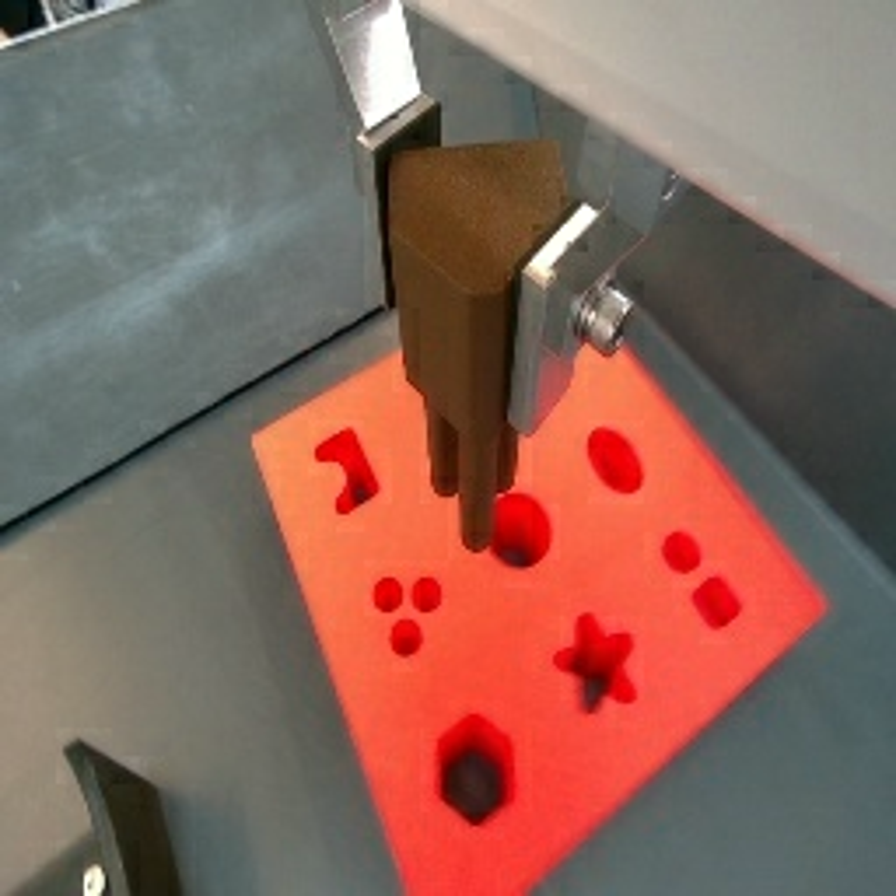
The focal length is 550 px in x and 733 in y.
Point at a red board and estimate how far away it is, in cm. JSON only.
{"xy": [498, 705], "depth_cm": 25.6}
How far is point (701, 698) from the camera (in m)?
0.255
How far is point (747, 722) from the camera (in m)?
0.297
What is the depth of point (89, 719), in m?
0.304
